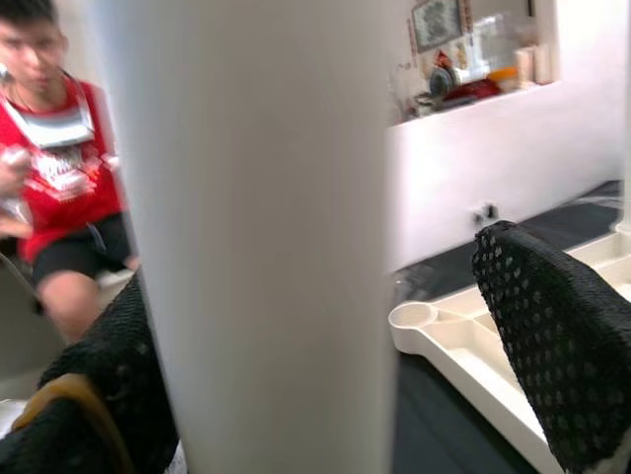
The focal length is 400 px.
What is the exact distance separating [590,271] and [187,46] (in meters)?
0.07

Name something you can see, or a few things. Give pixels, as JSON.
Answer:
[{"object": "red shirt", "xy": [59, 167]}]

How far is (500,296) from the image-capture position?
83 millimetres

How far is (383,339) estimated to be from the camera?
60 mm

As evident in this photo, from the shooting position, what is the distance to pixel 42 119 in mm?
929

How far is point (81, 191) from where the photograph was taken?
96.4 cm

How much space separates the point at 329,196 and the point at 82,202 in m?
1.08

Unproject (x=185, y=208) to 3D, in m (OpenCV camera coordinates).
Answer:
(-0.017, -0.003, 0.052)

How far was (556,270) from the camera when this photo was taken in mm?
72

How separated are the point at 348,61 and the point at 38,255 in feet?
3.66

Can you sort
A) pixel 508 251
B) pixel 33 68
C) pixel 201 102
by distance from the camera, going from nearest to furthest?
pixel 201 102
pixel 508 251
pixel 33 68

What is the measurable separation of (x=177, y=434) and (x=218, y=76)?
0.06m

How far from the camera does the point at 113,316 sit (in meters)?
0.06

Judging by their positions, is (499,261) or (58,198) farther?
(58,198)

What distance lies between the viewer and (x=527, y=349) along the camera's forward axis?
7.3 cm

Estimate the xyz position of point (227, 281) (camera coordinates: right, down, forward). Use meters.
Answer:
(-0.012, 0.006, 0.053)

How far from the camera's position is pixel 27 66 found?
0.87 m

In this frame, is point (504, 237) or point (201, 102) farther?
point (504, 237)
